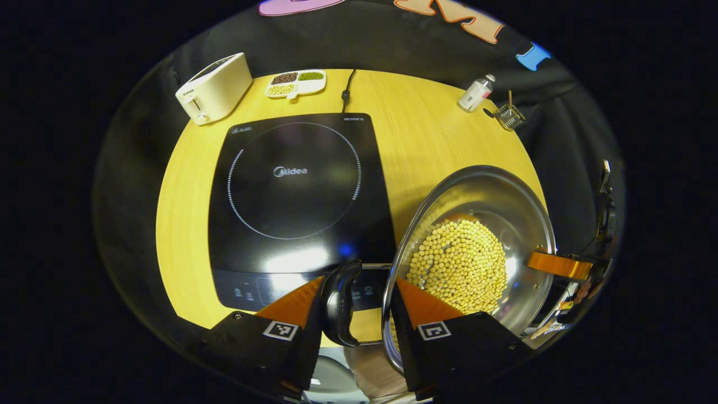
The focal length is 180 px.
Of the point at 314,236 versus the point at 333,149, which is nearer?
the point at 314,236

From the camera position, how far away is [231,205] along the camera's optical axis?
0.679 ft

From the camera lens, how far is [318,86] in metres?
0.349

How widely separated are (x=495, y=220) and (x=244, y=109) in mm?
568

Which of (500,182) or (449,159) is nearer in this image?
(500,182)

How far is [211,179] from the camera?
256 millimetres

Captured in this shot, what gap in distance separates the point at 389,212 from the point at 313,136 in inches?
7.04

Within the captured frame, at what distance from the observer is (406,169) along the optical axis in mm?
326

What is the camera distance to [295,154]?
247mm

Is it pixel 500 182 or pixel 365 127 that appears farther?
pixel 365 127

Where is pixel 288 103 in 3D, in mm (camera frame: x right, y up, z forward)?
(-166, 271, 337)

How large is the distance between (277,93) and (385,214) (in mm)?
406

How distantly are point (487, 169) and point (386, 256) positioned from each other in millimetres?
174

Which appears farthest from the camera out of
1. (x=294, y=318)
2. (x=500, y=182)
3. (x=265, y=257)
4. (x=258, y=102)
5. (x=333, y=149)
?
(x=258, y=102)

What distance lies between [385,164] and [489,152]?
32.6 cm

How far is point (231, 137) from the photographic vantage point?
237mm

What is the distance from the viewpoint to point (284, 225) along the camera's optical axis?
0.213 metres

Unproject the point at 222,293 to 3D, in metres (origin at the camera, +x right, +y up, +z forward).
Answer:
(-0.190, -0.141, 0.165)

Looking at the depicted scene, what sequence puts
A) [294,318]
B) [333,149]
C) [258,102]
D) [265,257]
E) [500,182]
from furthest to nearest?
[258,102]
[333,149]
[265,257]
[500,182]
[294,318]

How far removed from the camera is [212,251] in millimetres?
183

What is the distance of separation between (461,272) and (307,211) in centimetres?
21.6

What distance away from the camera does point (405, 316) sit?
0.264 ft

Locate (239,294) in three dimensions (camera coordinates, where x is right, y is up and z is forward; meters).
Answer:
(-0.159, -0.136, 0.171)
